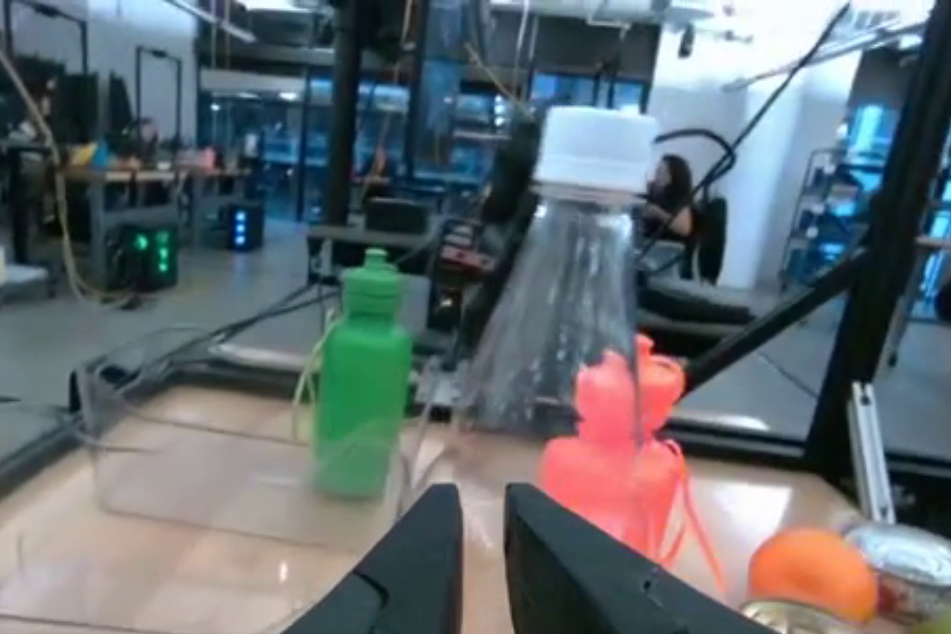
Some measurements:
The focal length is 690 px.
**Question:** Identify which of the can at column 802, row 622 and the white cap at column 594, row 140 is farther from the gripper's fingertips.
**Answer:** can

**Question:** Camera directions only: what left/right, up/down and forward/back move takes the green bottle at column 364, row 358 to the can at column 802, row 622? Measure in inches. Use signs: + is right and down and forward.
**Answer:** (10.4, 6.3, -5.1)

